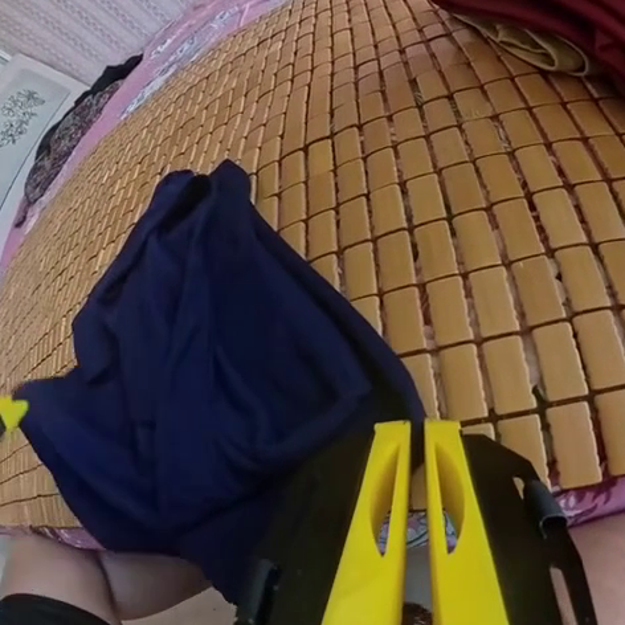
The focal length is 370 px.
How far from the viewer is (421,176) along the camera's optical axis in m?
0.24

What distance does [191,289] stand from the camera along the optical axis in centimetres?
27.8

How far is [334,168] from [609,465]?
26.8 centimetres

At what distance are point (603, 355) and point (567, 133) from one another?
153 mm

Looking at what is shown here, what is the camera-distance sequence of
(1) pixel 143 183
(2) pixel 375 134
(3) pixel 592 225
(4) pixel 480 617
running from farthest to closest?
(1) pixel 143 183
(2) pixel 375 134
(3) pixel 592 225
(4) pixel 480 617

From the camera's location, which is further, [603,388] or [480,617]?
[603,388]

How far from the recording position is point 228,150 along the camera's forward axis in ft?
1.31

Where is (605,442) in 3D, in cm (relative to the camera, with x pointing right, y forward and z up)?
(12.7, 12.0, -5.0)

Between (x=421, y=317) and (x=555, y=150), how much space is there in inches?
5.44

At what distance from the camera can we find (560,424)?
0.441 feet

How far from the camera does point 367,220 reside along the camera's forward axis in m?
0.24

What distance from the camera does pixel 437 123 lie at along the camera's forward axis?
9.87 inches

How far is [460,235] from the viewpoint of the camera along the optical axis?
0.20 m

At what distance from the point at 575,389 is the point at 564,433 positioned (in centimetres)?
2.1

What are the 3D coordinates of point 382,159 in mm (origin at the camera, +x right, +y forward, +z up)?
(44, 262, 111)

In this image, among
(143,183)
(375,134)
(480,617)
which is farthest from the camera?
(143,183)

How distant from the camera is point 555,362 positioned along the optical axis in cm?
14.7

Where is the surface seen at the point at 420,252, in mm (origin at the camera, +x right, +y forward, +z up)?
(60, 212, 37)

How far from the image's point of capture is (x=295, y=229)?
0.907 feet

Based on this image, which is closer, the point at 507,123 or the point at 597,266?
the point at 597,266

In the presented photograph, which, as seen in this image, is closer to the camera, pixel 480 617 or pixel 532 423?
pixel 480 617

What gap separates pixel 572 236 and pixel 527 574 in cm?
17.8
